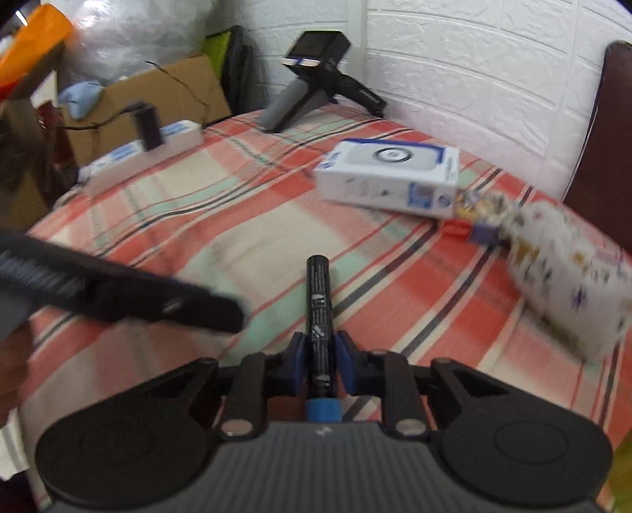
### Who's farther from the camera here, the spot at pixel (404, 349) or the spot at pixel (325, 339)?
spot at pixel (404, 349)

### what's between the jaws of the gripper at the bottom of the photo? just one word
marker

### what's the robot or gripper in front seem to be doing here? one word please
grasping

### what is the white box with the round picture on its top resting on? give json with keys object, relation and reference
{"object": "white box", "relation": "on", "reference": "plaid cloth"}

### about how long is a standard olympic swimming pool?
an olympic swimming pool is 50 metres long.

### From the spot at pixel (272, 437), how far is the black marker at (318, 316)? Answer in metres. Number only.
0.093

### How far off is the black marker at (318, 316) from whoever took this picture? Answer in metres. Number only.
0.145

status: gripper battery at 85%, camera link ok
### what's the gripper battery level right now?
it's at 85%

